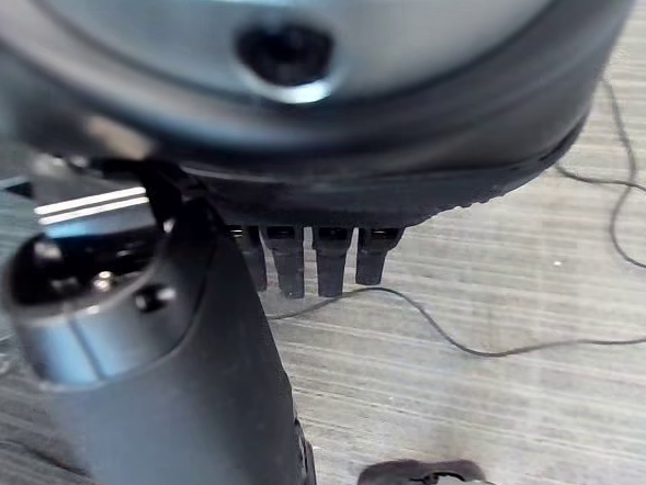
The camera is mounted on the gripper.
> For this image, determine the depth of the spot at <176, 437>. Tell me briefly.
70 mm.
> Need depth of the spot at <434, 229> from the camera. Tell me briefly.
It's 649 mm away.
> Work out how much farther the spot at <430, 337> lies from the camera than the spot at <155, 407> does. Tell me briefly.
My estimate is 539 mm.
